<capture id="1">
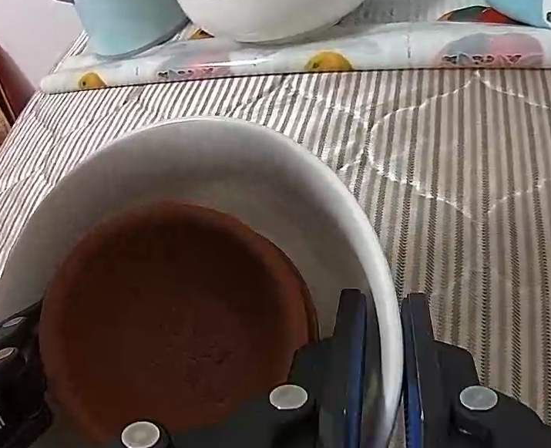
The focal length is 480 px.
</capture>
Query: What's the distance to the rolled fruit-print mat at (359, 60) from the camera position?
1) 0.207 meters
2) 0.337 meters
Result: 2) 0.337 meters
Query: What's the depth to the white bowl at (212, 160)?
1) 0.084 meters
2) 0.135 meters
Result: 2) 0.135 meters
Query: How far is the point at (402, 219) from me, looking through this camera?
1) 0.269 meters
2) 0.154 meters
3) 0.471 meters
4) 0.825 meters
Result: 1) 0.269 meters
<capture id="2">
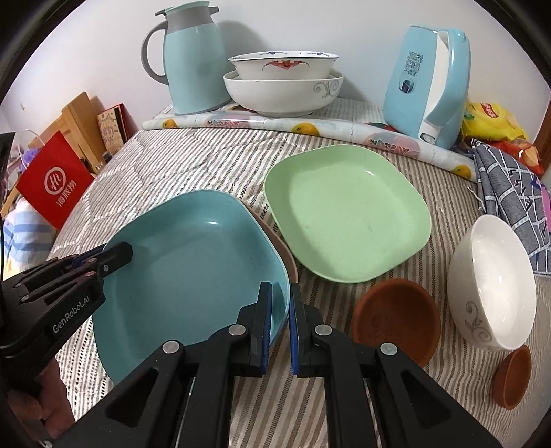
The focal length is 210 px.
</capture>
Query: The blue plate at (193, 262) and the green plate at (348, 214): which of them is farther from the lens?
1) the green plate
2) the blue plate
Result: 1) the green plate
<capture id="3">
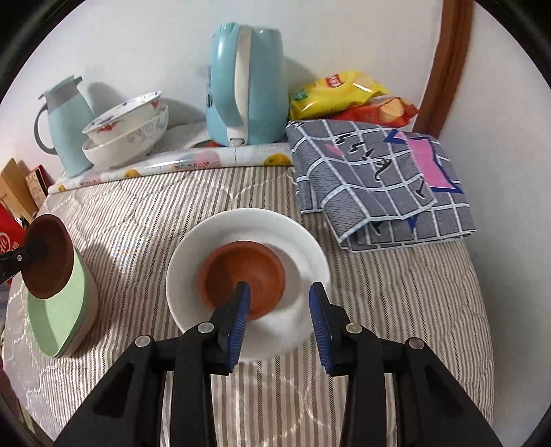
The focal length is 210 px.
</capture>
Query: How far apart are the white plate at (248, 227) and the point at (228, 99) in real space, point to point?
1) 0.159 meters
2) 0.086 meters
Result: 1) 0.159 meters
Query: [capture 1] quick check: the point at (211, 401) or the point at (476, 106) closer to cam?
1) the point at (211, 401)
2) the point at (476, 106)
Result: 1) the point at (211, 401)
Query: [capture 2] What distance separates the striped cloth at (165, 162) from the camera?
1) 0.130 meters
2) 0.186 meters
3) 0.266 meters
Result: 3) 0.266 meters
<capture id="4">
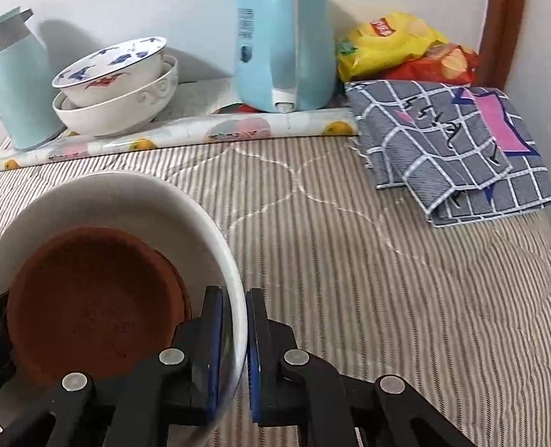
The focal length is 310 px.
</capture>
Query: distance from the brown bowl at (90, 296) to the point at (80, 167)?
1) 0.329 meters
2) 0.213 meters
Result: 1) 0.329 meters
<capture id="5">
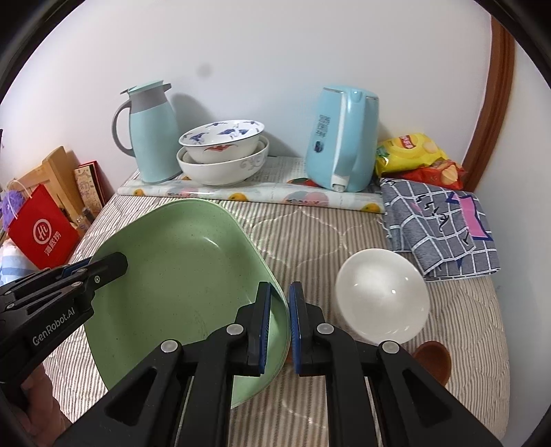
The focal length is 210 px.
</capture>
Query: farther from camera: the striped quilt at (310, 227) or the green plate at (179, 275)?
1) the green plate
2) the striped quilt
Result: 2) the striped quilt
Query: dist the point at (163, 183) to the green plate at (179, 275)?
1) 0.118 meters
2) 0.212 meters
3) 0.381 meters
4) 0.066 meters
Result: 3) 0.381 meters
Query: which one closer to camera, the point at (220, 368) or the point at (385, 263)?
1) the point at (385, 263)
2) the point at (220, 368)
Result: 2) the point at (220, 368)
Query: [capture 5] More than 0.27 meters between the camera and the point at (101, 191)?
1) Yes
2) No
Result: 1) Yes
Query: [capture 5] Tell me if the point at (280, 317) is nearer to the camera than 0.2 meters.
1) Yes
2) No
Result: 1) Yes
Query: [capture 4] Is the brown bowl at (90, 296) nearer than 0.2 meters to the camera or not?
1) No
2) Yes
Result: 2) Yes
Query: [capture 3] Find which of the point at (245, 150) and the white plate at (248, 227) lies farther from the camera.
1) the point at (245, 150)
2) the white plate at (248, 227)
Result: 1) the point at (245, 150)
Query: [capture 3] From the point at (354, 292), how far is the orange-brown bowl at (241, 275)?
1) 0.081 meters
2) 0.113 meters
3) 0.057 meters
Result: 2) 0.113 meters
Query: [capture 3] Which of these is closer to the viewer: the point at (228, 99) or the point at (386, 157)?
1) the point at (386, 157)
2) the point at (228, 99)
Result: 2) the point at (228, 99)
